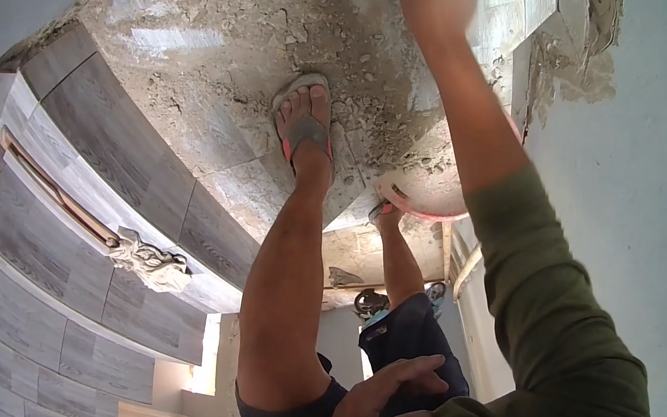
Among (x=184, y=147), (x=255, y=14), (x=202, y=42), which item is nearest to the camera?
(x=255, y=14)

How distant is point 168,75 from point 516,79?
2.802 ft

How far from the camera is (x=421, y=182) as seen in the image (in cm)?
94.4

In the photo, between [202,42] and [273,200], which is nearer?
[202,42]

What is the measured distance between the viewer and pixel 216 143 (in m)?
0.588

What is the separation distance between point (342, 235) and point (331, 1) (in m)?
3.463

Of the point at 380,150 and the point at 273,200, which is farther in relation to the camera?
the point at 273,200

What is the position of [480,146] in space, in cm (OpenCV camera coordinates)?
(14.6, -5.9, 25.7)

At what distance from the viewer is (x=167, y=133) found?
55.7cm

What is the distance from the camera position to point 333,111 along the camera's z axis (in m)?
0.531

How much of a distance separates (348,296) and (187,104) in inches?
203.91

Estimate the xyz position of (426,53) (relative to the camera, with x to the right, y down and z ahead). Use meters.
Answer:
(0.096, -0.160, 0.259)

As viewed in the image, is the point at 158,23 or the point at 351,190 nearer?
the point at 158,23

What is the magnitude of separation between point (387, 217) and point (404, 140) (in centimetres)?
46.1

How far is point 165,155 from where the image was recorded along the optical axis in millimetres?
570

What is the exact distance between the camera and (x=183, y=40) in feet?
1.302

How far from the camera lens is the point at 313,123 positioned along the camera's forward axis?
49.6 centimetres

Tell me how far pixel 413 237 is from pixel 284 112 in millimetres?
3624

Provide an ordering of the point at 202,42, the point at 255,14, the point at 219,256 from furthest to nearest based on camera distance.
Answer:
1. the point at 219,256
2. the point at 202,42
3. the point at 255,14

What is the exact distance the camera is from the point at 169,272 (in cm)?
56.5

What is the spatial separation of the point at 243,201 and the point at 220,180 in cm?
8.8

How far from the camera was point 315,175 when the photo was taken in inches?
20.42

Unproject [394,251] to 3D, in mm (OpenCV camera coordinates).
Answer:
(195, 141, 922)
